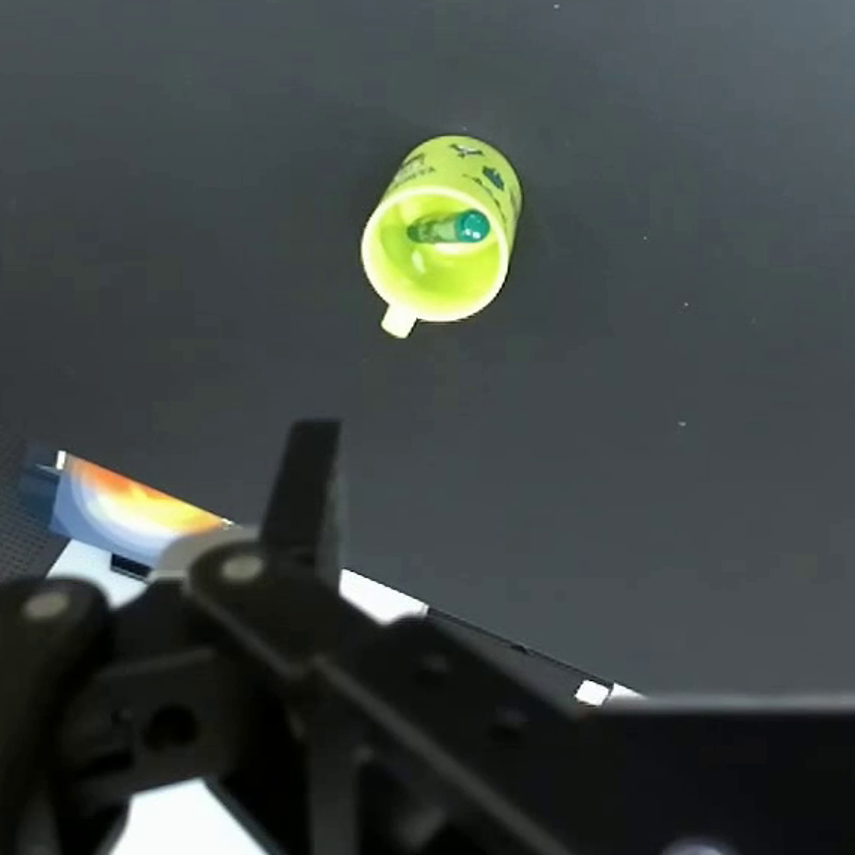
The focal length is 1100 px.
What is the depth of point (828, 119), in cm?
66.4
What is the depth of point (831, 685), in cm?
88.9
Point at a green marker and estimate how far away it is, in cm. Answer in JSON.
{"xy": [451, 226], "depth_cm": 63.0}
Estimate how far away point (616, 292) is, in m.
0.743
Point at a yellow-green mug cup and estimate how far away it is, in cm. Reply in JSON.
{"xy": [437, 283], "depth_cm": 68.1}
